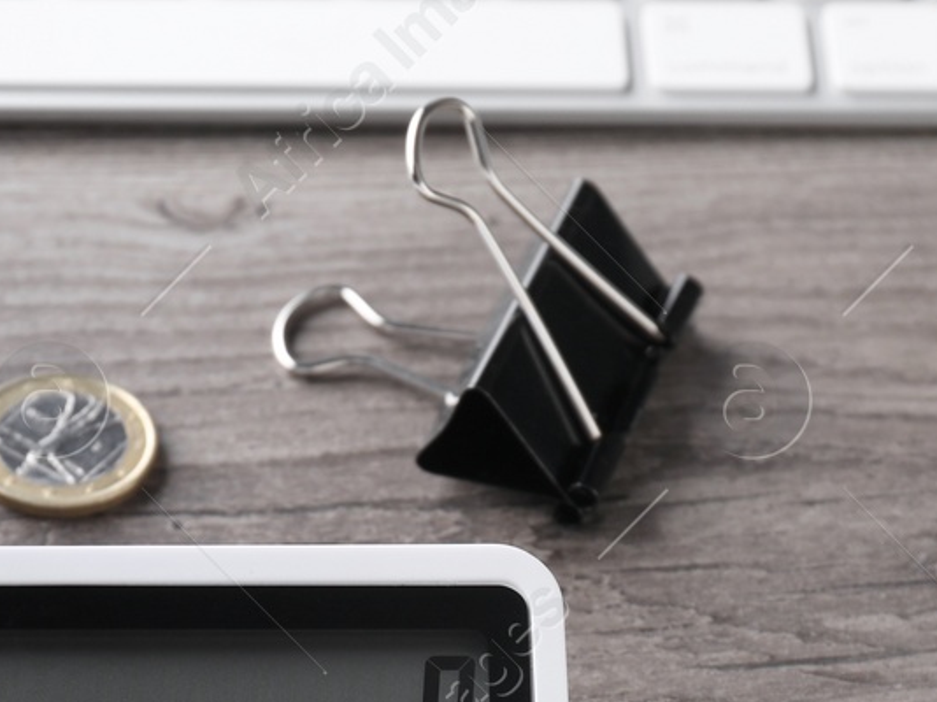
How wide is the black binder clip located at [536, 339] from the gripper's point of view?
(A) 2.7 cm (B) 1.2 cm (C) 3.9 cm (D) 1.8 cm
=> (C) 3.9 cm
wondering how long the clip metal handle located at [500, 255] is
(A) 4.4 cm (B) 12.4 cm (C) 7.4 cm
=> (A) 4.4 cm
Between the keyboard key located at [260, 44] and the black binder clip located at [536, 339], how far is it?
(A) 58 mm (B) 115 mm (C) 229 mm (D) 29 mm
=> (A) 58 mm
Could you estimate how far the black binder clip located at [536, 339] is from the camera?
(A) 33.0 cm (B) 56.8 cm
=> (A) 33.0 cm
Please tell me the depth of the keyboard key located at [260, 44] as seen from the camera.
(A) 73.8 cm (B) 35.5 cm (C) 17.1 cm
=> (B) 35.5 cm
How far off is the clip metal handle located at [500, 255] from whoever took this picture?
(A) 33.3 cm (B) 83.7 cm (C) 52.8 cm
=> (A) 33.3 cm
